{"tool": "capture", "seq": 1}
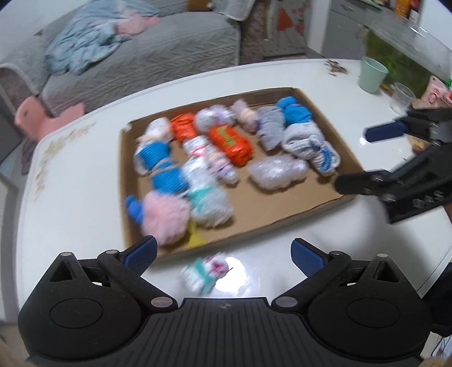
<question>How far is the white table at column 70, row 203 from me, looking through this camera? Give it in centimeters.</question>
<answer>About 27.5 centimeters.</answer>
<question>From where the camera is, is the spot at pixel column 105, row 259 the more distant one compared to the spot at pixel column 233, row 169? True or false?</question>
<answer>False.</answer>
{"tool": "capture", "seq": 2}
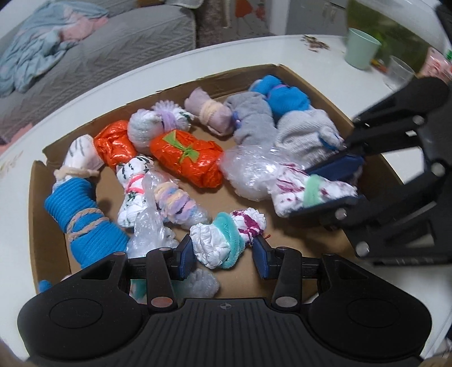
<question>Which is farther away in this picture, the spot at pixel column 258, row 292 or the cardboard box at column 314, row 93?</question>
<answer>The cardboard box at column 314, row 93.</answer>
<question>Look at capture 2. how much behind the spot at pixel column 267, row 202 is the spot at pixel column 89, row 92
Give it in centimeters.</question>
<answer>About 9.7 centimeters.</answer>
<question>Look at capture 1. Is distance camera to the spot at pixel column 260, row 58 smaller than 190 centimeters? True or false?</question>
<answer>True.</answer>
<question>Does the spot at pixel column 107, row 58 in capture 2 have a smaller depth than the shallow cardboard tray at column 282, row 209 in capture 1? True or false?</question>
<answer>False.</answer>
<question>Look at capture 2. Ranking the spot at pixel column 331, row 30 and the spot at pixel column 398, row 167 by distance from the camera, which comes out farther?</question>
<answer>The spot at pixel column 331, row 30.</answer>
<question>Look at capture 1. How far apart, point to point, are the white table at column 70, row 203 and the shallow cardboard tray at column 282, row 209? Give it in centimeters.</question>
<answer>About 32.5 centimeters.</answer>
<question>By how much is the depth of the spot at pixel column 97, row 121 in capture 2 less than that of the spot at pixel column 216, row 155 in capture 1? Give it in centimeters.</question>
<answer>9.4 centimeters.</answer>
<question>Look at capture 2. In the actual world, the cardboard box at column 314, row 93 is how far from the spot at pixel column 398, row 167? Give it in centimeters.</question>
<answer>About 14.3 centimeters.</answer>
